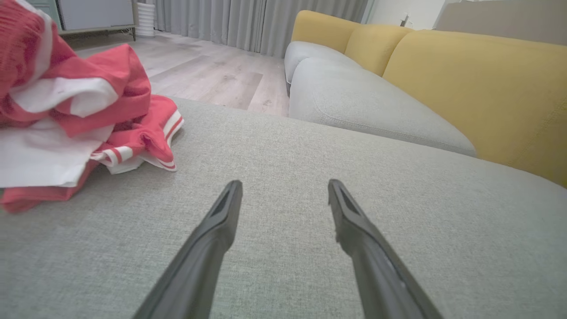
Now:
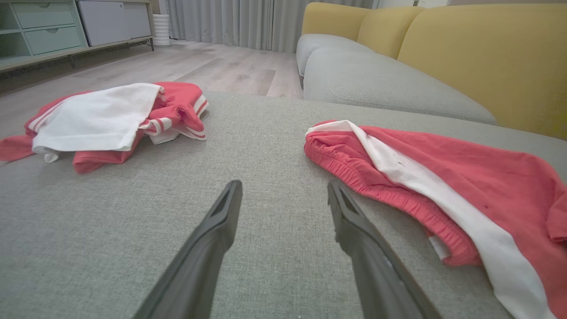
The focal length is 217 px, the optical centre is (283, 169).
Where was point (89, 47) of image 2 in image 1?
[63, 30]
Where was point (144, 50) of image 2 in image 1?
[124, 39]
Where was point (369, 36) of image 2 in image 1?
[357, 50]
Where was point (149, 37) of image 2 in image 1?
[132, 26]
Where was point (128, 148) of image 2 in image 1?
[74, 183]
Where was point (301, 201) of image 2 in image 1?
[284, 263]
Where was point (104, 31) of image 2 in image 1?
[82, 15]
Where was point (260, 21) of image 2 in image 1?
[250, 22]
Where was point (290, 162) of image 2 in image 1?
[274, 206]
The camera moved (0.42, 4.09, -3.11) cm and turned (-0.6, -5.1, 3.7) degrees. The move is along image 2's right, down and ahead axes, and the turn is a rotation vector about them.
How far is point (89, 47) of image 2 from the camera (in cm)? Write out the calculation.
Same point in image 1: (63, 30)
Lens distortion: too large to triangulate
Depth by eye ≈ 164.8 cm
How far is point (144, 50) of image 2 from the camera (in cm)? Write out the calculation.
Same point in image 1: (124, 39)
Lens distortion: too large to triangulate
Depth by eye ≈ 245.2 cm
